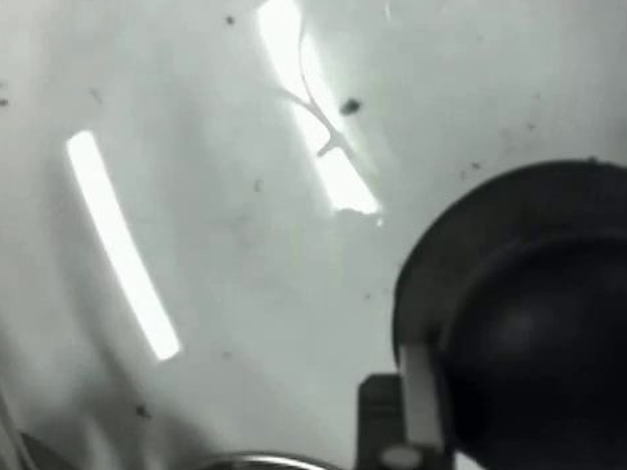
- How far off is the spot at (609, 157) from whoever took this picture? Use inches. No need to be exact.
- It's 9 in away.
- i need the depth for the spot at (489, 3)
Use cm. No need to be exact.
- About 22 cm from the camera.
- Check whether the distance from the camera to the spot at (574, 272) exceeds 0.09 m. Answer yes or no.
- yes
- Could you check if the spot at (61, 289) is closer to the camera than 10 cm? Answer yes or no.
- no
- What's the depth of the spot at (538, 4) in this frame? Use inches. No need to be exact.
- 9 in from the camera.
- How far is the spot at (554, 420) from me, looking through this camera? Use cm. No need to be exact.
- That's 15 cm.
